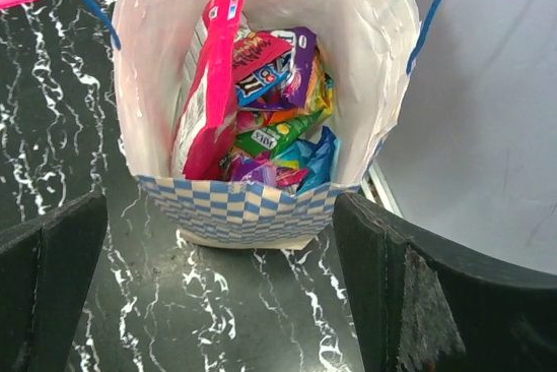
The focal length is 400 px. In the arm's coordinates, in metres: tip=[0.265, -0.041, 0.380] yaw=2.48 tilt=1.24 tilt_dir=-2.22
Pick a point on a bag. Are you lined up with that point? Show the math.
Bag: pixel (241, 211)
Where the gripper would land if lowered straight down: (238, 273)
Error right in the image: about 0.007 m
Error up in the image: about 0.024 m
Image right, in the arm's axes = (cos(yaw), sin(yaw)) = (cos(2.48), sin(2.48)) = (-0.789, 0.614)
Image up, in the arm's axes = (-sin(yaw), cos(yaw)) = (-0.614, -0.789)
Move = error right * image right + error up * image up = 0.007 * (-0.789, 0.614) + 0.024 * (-0.614, -0.789) = (-0.020, -0.015) m
Goal = tip + move = (0.265, -0.041) + (-0.020, -0.015) = (0.245, -0.056) m
Distance to move = sqrt((-0.020)^2 + (-0.015)^2) = 0.025 m
Lined up (within 0.02 m)? 0.025 >= 0.02, so no
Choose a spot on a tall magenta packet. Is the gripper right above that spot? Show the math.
Tall magenta packet: pixel (211, 90)
Where the gripper would land if lowered straight down: (238, 273)
Error right in the image: about -0.015 m
Error up in the image: about 0.109 m
Image right, in the arm's axes = (cos(yaw), sin(yaw)) = (cos(2.48), sin(2.48)) = (-0.789, 0.614)
Image up, in the arm's axes = (-sin(yaw), cos(yaw)) = (-0.614, -0.789)
Move = error right * image right + error up * image up = -0.015 * (-0.789, 0.614) + 0.109 * (-0.614, -0.789) = (-0.055, -0.095) m
Goal = tip + move = (0.265, -0.041) + (-0.055, -0.095) = (0.210, -0.136) m
Distance to move = sqrt((-0.055)^2 + (-0.095)^2) = 0.110 m
Lined up (within 0.02 m)? 0.110 >= 0.02, so no
